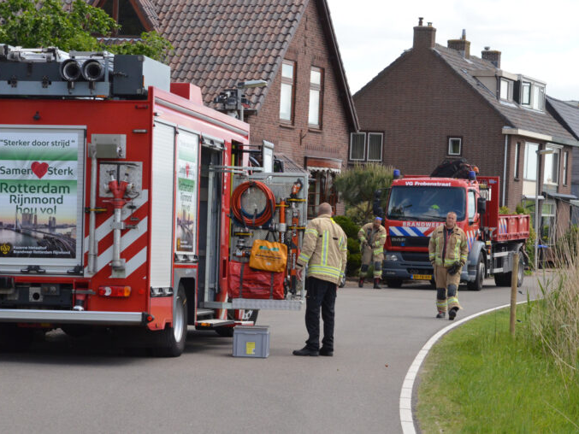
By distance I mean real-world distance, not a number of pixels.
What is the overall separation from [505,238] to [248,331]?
18.1 metres

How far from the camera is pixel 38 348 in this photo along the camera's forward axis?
13.0 m

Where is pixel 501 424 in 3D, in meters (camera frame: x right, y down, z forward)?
(1.69, 1.65, 8.48)

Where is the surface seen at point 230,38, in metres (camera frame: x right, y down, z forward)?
(-1.73, -5.26, 31.21)

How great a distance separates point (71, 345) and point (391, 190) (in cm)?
1563

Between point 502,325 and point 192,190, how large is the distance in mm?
6729

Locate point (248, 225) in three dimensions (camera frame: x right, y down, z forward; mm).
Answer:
(-518, 102, 13411)

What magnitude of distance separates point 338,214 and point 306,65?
18.3ft

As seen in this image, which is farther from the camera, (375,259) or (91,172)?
(375,259)

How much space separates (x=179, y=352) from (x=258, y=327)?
102cm

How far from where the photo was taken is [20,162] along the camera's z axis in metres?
11.2

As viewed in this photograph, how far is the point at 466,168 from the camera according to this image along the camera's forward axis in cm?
2863

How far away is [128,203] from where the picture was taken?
36.4 feet

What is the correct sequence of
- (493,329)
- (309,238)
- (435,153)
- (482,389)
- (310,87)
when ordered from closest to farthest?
(482,389) < (309,238) < (493,329) < (310,87) < (435,153)

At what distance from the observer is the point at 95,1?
30962 mm

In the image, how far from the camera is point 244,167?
13.6 m

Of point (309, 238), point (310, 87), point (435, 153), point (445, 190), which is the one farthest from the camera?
point (435, 153)

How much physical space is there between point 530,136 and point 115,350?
41083 mm

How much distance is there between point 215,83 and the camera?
2992 cm

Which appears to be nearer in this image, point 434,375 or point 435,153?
point 434,375

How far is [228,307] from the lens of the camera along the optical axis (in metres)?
13.4

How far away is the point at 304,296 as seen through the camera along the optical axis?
1363 cm
